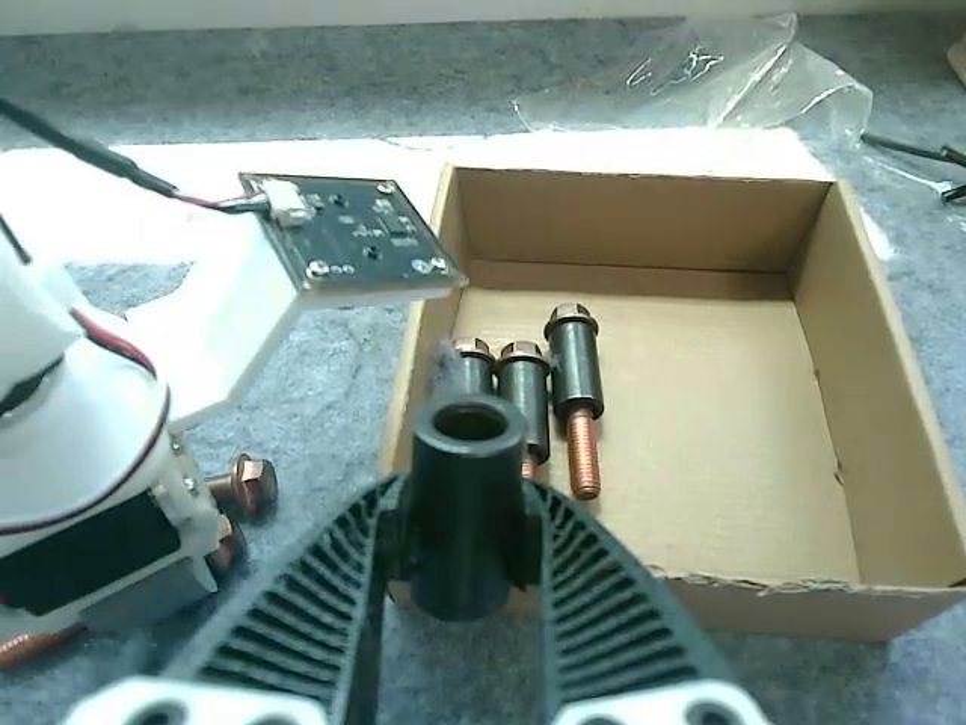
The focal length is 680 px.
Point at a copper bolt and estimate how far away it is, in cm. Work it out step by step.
Pixel: (581, 438)
Opposite edges: (579, 409), (587, 498)
Size in pixels = √((587 − 579)² + (498 − 409)²) = 89 px
Real size ≈ 3.0 cm
Distance from the camera = focal length × real size ÷ size in pixels = 680 × 3.0 ÷ 89 = 22.9 cm
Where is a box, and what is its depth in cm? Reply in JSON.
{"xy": [776, 468], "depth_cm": 23.3}
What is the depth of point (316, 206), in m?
0.145
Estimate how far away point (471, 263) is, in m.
0.291
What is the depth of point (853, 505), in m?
0.220
